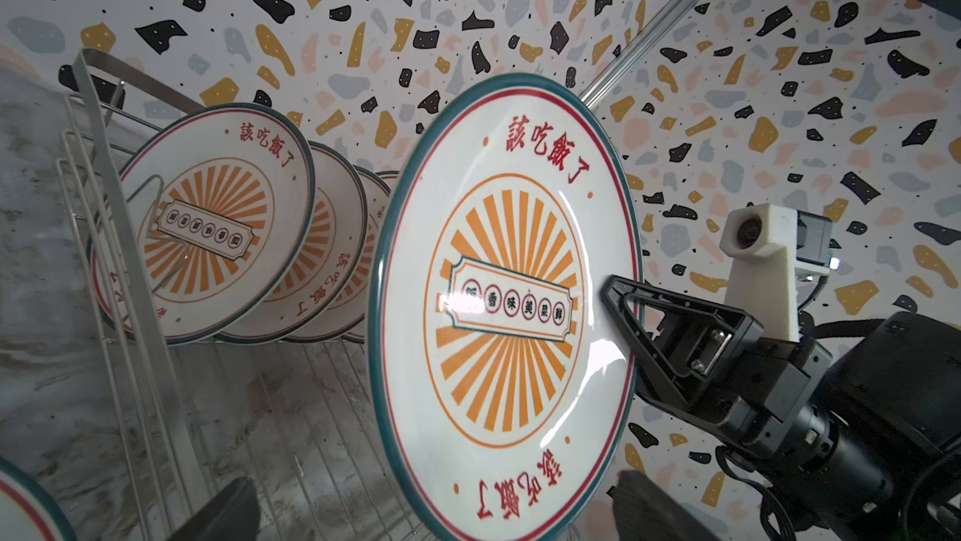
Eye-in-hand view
Query: Do the jaws appear to the left of the dish rack at (x=224, y=412)?
Result: No
Query: Looking at the image, is the big plate at (x=231, y=159) to the left or to the right of the gripper's fingertips?
Result: Left
Query: which way does the dish rack at (x=224, y=412) move in the image to get to the big plate at (x=231, y=159), up or down?
Result: Up
